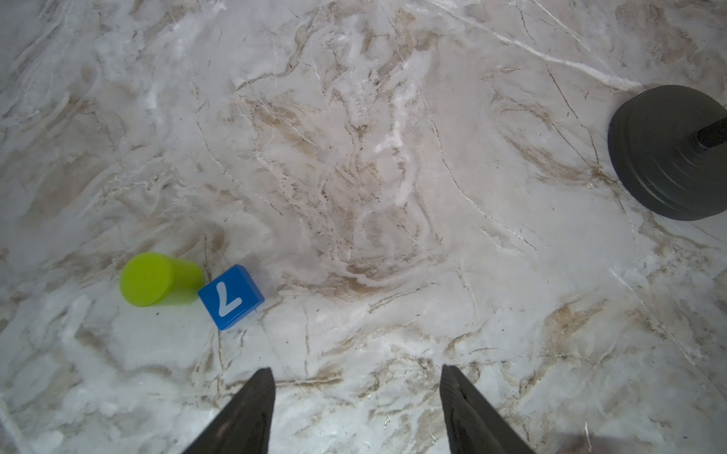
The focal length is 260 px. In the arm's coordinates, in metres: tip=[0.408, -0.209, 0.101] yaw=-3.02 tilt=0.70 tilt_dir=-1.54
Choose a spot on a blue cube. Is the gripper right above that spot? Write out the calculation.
Blue cube: at (231, 295)
Where the gripper would land: (348, 347)
Offset right in the image: about -0.079 m
Offset up in the image: about 0.034 m
Image right, in the arm's axes = (cos(yaw), sin(yaw)) = (cos(-3.02), sin(-3.02)) = (-0.993, -0.121)
Image up, in the arm's axes = (-sin(yaw), cos(yaw)) = (0.121, -0.993)
Move = offset right * image right + offset up * image up = -0.079 * (-0.993, -0.121) + 0.034 * (0.121, -0.993) = (0.083, -0.024) m
Target = tip + move = (0.408, -0.209) + (0.083, -0.024) = (0.491, -0.233) m
Distance to move = sqrt(0.083^2 + (-0.024)^2) = 0.086 m
Lined up (within 0.02 m)? 0.086 >= 0.02, so no
